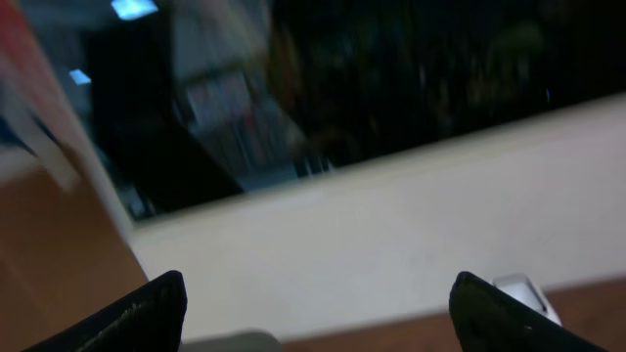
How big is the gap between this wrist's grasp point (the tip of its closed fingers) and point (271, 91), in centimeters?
59.8

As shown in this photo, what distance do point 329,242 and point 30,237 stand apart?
55.9 cm

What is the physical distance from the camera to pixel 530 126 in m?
0.605

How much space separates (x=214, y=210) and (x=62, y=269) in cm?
29.9

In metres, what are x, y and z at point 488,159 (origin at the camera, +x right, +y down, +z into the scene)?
(0.345, -0.033, 0.627)

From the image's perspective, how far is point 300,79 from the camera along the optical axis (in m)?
0.638

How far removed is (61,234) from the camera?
0.603m

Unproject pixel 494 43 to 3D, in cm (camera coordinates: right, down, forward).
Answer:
(33.6, -24.9, 58.9)

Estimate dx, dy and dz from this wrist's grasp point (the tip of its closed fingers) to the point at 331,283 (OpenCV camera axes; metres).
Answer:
(0.039, 0.217, 0.652)

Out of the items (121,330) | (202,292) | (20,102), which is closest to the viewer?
(121,330)

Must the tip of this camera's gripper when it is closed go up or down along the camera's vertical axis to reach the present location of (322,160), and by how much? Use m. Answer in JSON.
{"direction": "up", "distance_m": 0.068}

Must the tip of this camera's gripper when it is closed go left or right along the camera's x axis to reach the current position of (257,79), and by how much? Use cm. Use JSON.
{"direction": "left", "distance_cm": 11.5}

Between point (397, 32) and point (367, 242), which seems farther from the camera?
point (367, 242)

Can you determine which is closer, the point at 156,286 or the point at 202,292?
the point at 156,286

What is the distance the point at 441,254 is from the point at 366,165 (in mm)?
261

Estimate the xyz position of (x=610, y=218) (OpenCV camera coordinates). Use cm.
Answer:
(59.9, 8.5, 63.7)

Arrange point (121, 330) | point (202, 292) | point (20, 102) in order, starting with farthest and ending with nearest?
point (202, 292), point (20, 102), point (121, 330)

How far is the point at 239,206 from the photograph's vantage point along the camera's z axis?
71.5cm

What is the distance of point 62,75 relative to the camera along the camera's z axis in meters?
0.670

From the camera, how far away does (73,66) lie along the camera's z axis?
0.664 metres

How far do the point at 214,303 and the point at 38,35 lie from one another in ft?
2.305

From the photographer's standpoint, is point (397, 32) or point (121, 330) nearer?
point (121, 330)

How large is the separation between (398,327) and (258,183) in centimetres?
46.3

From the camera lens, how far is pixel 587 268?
674 millimetres

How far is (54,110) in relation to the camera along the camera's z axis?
0.632m

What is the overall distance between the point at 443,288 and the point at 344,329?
0.842ft

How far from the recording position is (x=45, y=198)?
58.5 cm
